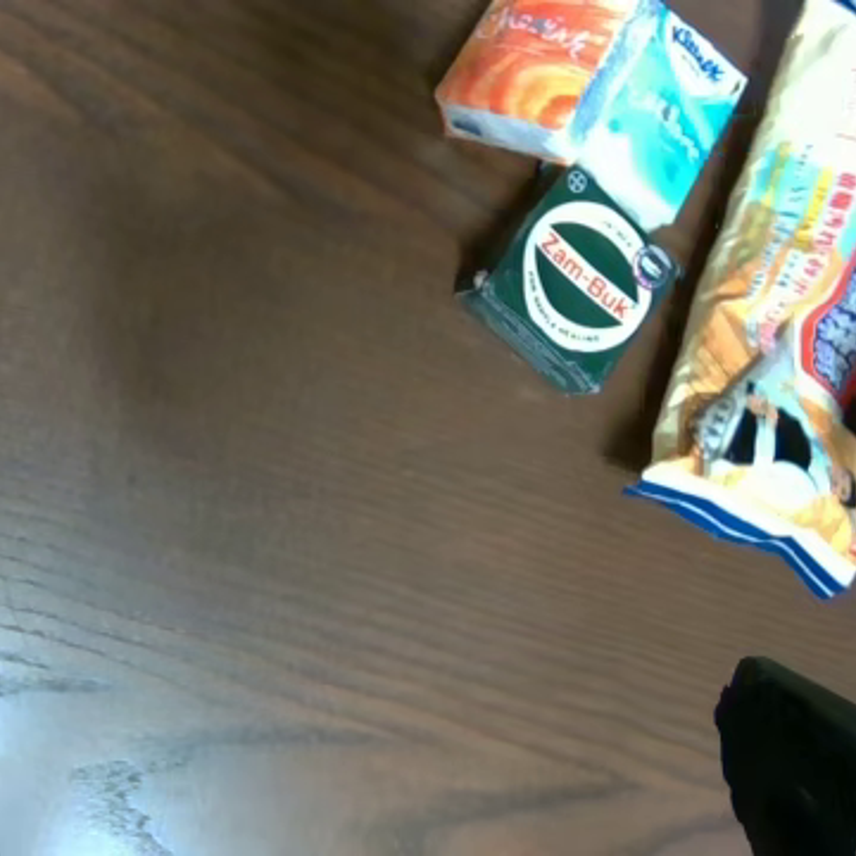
Prompt: What's the minimum gripper opening that fits around the dark green square box (centimetres)?
Response: ~6.0 centimetres.

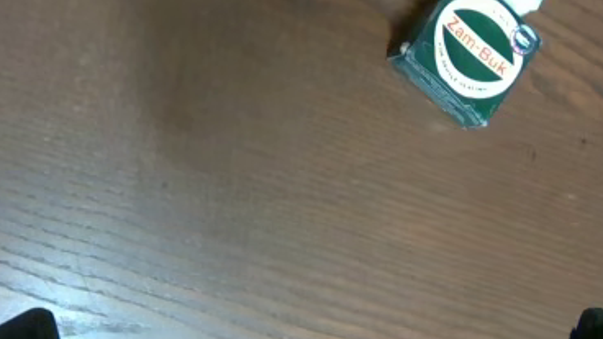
Prompt: What's the minimum gripper opening that fits around the dark green box seen at (464, 54) (centimetres)?
Response: ~6.1 centimetres.

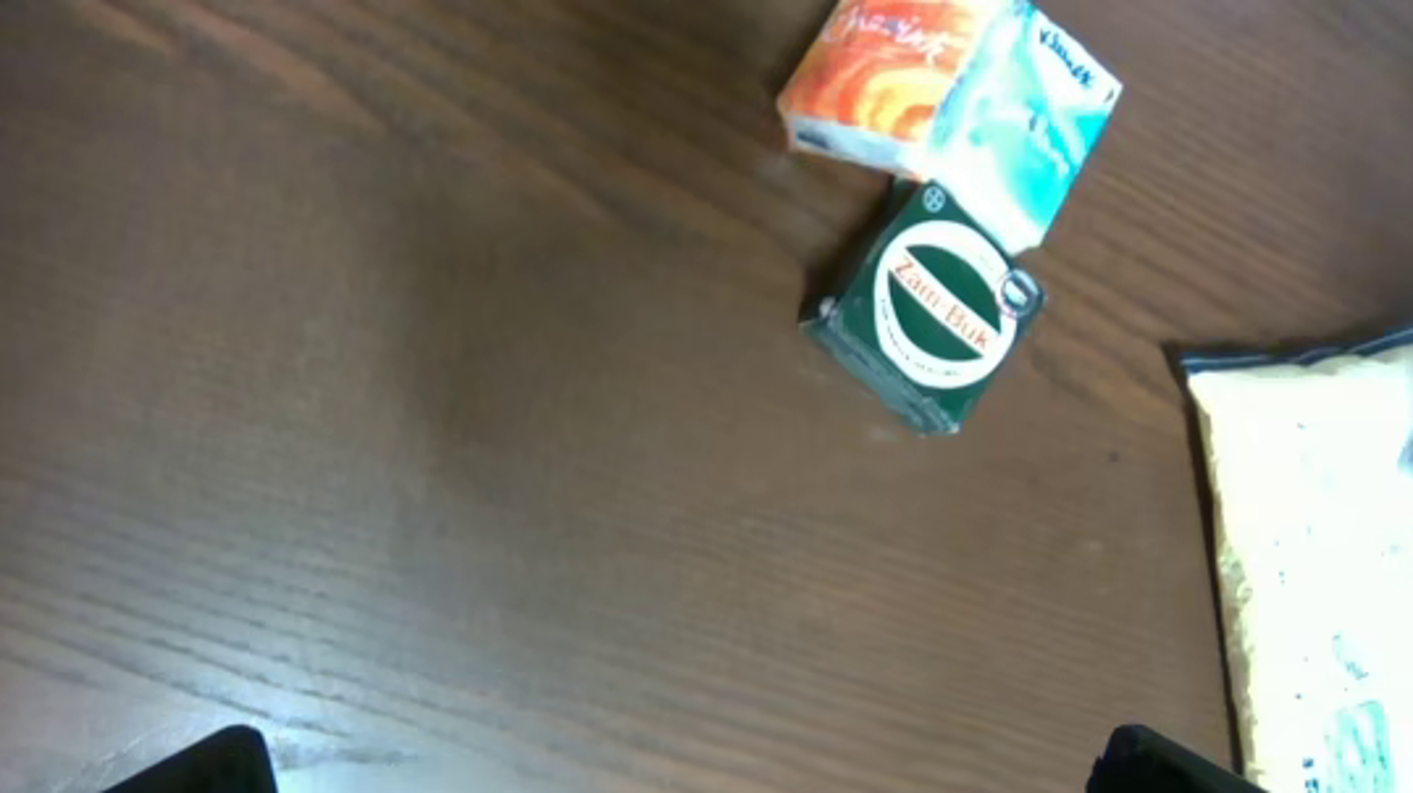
Prompt: What's the minimum gripper opening that fits around the packet seen at (928, 316) (centimetres)?
Response: ~6.0 centimetres.

